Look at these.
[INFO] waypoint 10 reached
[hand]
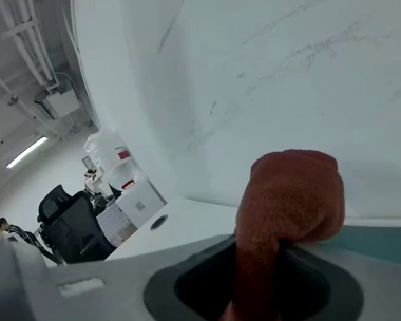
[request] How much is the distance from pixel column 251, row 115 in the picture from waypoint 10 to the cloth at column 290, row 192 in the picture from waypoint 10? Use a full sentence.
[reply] Pixel column 251, row 115 in the picture from waypoint 10 and the cloth at column 290, row 192 in the picture from waypoint 10 are 10.9 centimetres apart.
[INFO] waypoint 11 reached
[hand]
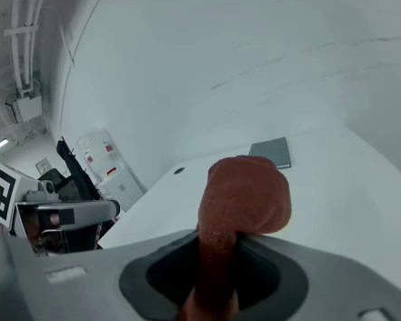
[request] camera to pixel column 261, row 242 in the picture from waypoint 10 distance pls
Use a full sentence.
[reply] From the lens, pixel column 261, row 242 in the picture from waypoint 10 is about 8.0 centimetres away.
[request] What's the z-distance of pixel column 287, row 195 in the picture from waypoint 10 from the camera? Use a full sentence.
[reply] The distance from the camera to pixel column 287, row 195 in the picture from waypoint 10 comes out to 8.6 centimetres.
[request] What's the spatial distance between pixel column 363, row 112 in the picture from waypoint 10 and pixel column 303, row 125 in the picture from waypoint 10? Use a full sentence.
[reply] In the real scene, pixel column 363, row 112 in the picture from waypoint 10 and pixel column 303, row 125 in the picture from waypoint 10 are separated by 5.4 centimetres, point to point.
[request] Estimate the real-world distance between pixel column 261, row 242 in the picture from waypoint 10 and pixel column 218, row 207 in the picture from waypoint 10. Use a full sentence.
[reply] The distance separating pixel column 261, row 242 in the picture from waypoint 10 and pixel column 218, row 207 in the picture from waypoint 10 is roughly 27.5 centimetres.
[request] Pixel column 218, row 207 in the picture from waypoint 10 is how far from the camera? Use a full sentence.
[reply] In camera coordinates, pixel column 218, row 207 in the picture from waypoint 10 has a depth of 34.9 centimetres.
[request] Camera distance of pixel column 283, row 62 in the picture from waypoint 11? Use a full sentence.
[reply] From where the picture was taken, pixel column 283, row 62 in the picture from waypoint 11 is about 41.3 centimetres away.
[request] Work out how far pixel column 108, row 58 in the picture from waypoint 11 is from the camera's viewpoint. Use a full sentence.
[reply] Along the camera's viewing axis, pixel column 108, row 58 in the picture from waypoint 11 is 79.2 centimetres out.
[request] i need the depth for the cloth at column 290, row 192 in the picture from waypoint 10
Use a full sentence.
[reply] Relative to the camera, the cloth at column 290, row 192 in the picture from waypoint 10 sits at a depth of 8.6 centimetres.
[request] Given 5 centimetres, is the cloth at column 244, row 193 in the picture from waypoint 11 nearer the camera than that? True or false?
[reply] false
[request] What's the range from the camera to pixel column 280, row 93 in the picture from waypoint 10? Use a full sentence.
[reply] Seen from the camera, pixel column 280, row 93 in the picture from waypoint 10 lies at a depth of 12.6 centimetres.
